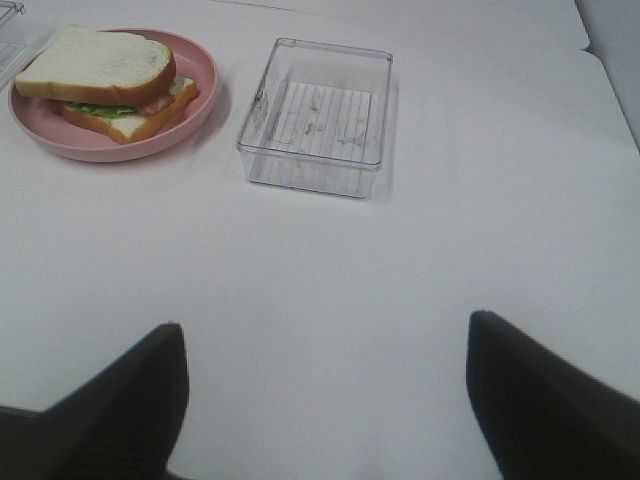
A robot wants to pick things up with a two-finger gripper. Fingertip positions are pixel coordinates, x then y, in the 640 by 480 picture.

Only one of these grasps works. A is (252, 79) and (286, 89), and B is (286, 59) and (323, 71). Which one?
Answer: A

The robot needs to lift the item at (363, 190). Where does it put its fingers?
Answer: [[248, 94], [280, 98]]

